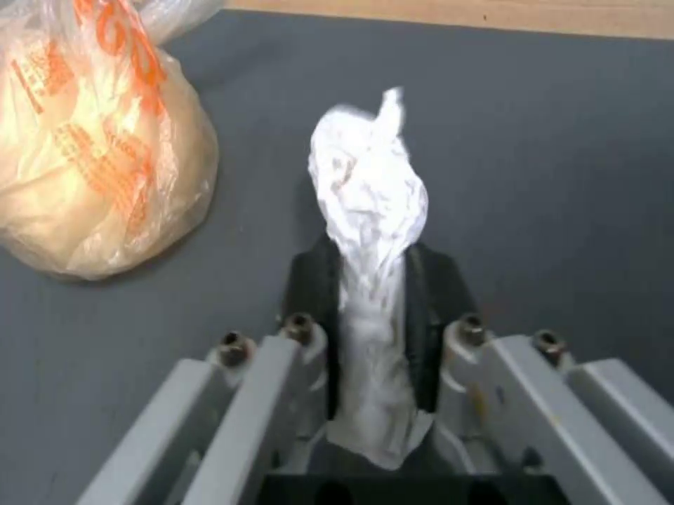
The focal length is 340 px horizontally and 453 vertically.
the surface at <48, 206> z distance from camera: 0.109 meters.
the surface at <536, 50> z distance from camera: 0.185 meters.
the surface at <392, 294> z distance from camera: 0.105 meters.
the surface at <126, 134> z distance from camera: 0.113 meters.
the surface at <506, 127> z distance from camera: 0.159 meters.
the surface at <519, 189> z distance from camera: 0.142 meters.
